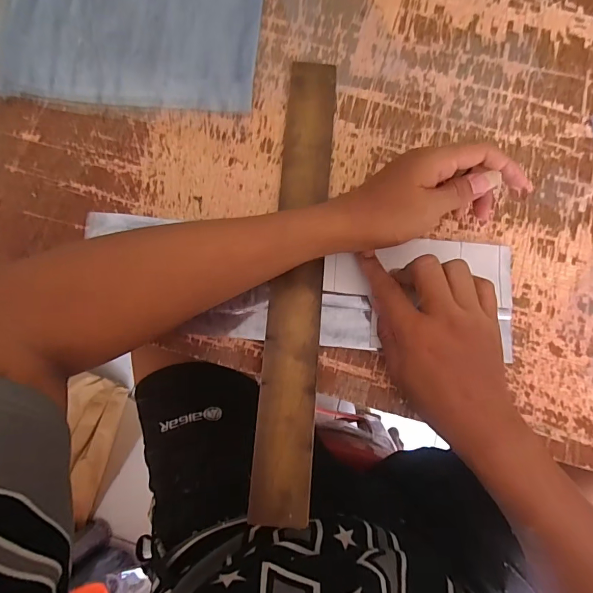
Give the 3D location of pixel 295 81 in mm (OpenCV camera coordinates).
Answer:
(-1, -221, 406)

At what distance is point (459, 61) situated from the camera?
0.422 m

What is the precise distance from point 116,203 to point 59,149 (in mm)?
83

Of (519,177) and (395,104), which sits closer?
(519,177)

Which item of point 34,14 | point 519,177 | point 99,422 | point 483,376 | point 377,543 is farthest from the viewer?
point 99,422

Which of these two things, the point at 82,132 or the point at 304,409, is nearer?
the point at 304,409

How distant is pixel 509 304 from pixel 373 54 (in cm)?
29.5

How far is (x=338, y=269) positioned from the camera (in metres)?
0.362

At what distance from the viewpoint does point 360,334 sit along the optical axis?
355mm

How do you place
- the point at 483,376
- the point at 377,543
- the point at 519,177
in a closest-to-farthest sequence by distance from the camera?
the point at 483,376, the point at 519,177, the point at 377,543

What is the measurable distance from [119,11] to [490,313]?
0.473 meters

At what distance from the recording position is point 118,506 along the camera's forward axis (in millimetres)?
1133

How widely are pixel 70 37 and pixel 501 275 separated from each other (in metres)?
0.489

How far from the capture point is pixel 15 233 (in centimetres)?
36.5

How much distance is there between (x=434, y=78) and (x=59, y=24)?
393mm

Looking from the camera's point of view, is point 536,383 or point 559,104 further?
point 559,104

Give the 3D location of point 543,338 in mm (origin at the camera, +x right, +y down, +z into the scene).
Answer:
(224, 38, 357)

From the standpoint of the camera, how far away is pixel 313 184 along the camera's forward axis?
38.1cm

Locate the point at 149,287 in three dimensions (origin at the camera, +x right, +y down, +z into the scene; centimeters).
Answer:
(-9.7, -0.6, 25.9)

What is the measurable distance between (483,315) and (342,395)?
13.4 cm

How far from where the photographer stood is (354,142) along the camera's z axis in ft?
1.306

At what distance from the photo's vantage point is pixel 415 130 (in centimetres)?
40.2

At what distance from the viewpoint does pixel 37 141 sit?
1.287ft
